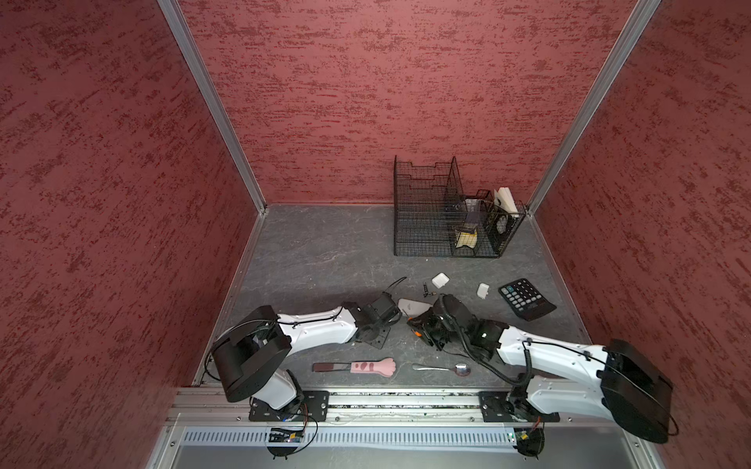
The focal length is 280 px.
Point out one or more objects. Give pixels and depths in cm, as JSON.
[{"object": "black wire basket", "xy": [433, 217], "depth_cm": 120.5}, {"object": "white papers in basket", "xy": [503, 197], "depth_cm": 99.3}, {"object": "metal spoon", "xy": [461, 368], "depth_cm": 80.0}, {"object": "black calculator", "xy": [522, 296], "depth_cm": 94.4}, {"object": "pink cat paw knife", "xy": [387, 367], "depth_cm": 79.5}]
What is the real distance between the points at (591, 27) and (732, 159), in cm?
48.3
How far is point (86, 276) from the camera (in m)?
0.534
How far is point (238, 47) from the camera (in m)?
0.803
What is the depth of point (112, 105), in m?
0.586
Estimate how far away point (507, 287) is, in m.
0.981
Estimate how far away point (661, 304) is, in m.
0.689
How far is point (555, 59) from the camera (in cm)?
82.6
